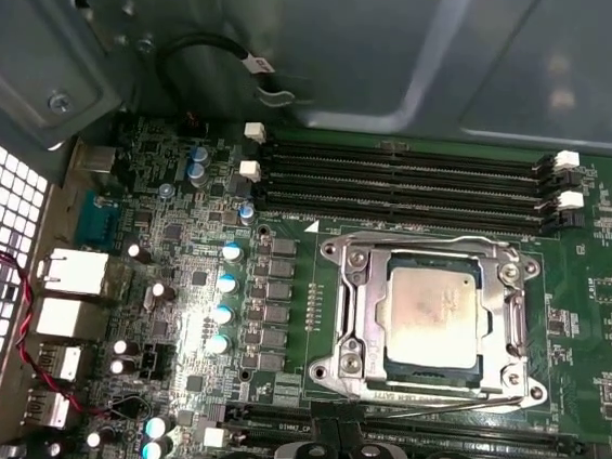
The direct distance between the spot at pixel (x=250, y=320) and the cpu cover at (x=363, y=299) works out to 2 in.
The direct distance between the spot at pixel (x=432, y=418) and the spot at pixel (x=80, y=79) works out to 7 in.
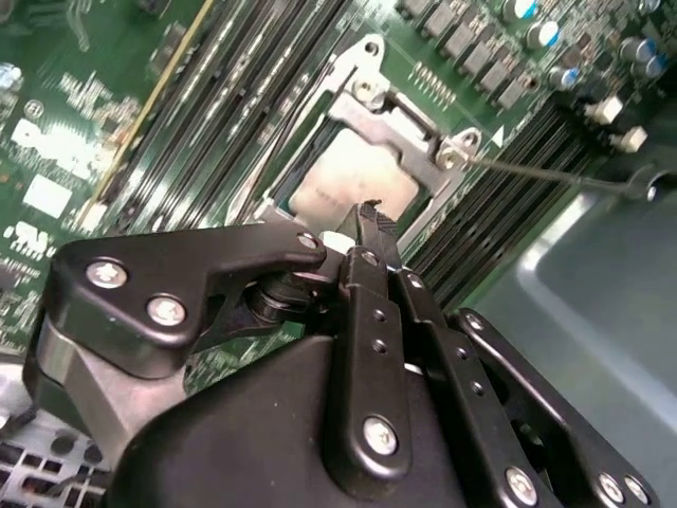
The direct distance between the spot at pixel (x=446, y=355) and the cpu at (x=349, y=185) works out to 4 in.
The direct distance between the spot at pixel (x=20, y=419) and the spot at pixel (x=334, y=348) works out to 8 in.
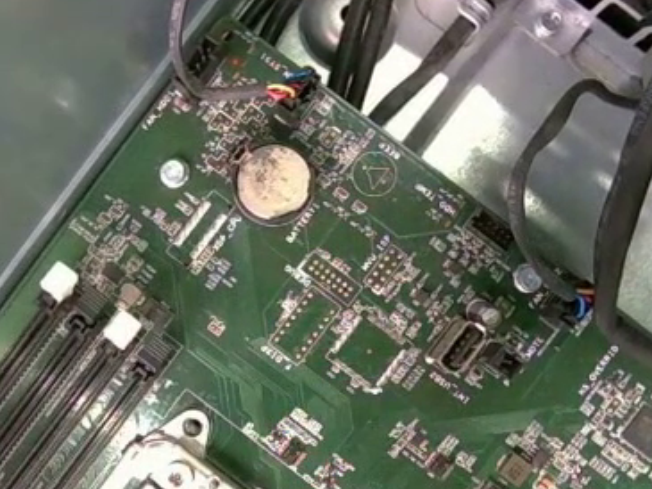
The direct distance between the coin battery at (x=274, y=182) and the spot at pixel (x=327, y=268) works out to 1 in.
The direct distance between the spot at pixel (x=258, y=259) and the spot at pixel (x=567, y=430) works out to 4 in.
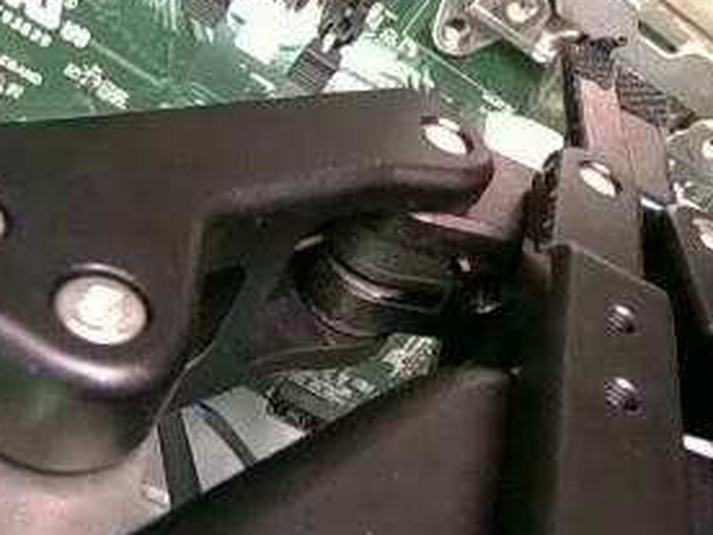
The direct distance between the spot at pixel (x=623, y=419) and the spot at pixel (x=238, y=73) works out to 5 in.
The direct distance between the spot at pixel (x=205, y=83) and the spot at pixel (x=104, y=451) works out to 5 in.
